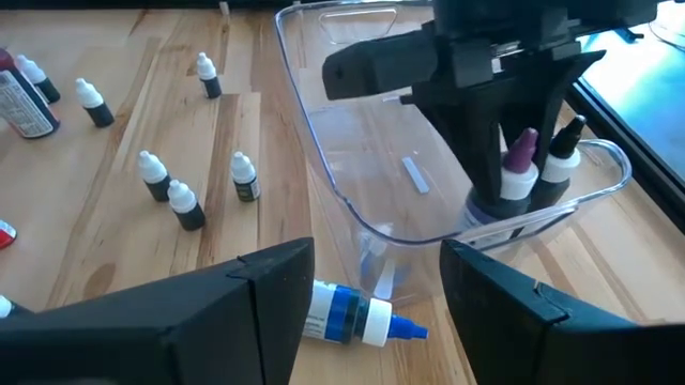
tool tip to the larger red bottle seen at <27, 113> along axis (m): 0.22
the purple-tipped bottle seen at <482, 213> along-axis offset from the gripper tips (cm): 11
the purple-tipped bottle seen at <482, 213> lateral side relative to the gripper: right
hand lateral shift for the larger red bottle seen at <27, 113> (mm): 300 left
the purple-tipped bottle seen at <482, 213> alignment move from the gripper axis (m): 0.07 right, 0.03 down
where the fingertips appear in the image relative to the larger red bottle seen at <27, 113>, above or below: below
